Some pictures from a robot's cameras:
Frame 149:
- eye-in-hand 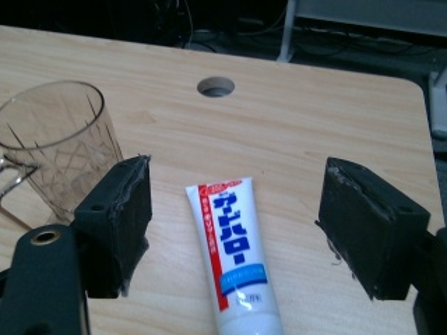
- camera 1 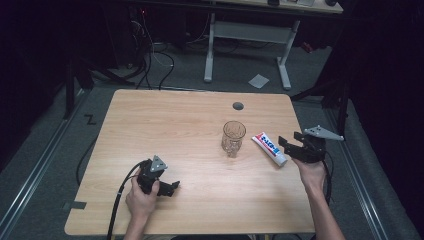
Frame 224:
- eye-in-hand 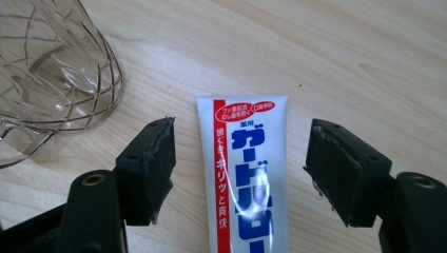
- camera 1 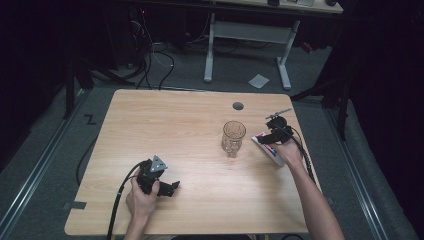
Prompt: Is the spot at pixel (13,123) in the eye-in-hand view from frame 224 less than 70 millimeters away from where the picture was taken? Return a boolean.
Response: false

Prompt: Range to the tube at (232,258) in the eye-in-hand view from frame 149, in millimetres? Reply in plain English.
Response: The tube at (232,258) in the eye-in-hand view from frame 149 appears at a camera distance of 202 millimeters.

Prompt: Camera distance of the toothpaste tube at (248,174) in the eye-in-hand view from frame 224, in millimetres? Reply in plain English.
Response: The toothpaste tube at (248,174) in the eye-in-hand view from frame 224 lies at roughly 126 millimeters from the camera.

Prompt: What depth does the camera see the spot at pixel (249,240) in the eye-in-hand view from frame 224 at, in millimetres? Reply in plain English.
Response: The depth of the spot at pixel (249,240) in the eye-in-hand view from frame 224 is 111 millimeters.

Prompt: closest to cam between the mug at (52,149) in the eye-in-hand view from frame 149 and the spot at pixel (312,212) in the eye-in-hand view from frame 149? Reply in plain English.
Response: In the comparison between the mug at (52,149) in the eye-in-hand view from frame 149 and the spot at pixel (312,212) in the eye-in-hand view from frame 149, the closer to the camera is the mug at (52,149) in the eye-in-hand view from frame 149.

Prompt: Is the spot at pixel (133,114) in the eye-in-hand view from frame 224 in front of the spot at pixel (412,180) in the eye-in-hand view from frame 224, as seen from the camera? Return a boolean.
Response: false

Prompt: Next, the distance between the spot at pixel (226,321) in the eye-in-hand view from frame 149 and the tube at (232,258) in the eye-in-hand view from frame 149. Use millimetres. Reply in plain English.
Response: The vector from the spot at pixel (226,321) in the eye-in-hand view from frame 149 to the tube at (232,258) in the eye-in-hand view from frame 149 has a length of 39 millimeters.

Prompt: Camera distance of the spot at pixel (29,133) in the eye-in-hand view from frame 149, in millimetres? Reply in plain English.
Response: The spot at pixel (29,133) in the eye-in-hand view from frame 149 sits 236 millimeters from the camera.

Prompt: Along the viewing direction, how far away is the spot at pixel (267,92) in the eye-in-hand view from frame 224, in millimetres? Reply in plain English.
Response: Seen from the camera, the spot at pixel (267,92) in the eye-in-hand view from frame 224 lies at a depth of 166 millimeters.

